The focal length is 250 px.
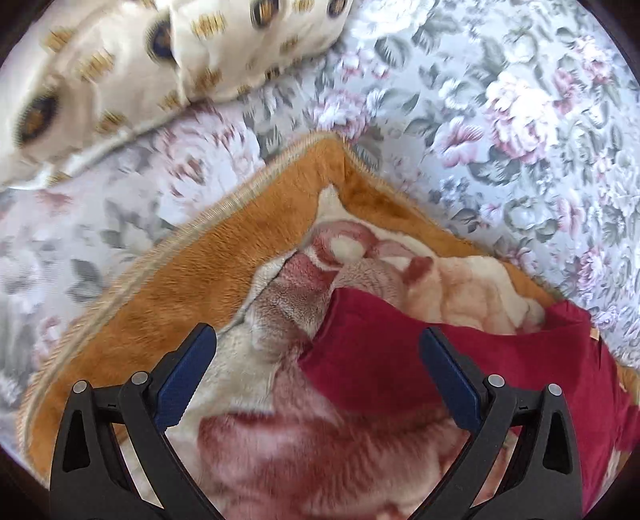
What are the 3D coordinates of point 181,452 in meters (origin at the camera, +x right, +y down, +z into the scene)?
(-0.088, 0.123, 0.105)

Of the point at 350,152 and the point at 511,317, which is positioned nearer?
the point at 511,317

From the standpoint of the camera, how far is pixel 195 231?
0.522ft

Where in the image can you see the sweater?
[400,360]

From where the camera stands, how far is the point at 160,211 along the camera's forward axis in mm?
147

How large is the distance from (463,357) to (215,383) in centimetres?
14.4

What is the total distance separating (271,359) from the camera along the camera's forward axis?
156 mm

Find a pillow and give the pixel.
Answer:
(119,72)

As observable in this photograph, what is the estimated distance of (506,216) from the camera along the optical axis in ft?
0.810

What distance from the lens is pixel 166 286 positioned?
0.139 metres

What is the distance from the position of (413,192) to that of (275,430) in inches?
11.66

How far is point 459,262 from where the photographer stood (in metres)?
0.236

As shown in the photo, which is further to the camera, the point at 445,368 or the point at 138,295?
the point at 138,295

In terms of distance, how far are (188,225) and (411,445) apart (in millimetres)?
225

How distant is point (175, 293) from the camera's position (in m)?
0.142

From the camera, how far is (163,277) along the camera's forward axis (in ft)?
0.453

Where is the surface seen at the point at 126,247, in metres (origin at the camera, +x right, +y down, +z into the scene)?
(-0.127, -0.010, 0.128)

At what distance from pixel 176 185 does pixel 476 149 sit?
31.7cm

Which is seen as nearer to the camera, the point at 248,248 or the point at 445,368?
the point at 445,368

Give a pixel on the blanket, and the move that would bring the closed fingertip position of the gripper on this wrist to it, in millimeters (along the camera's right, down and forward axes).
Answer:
[168, 280], offset (-97, -23, 10)
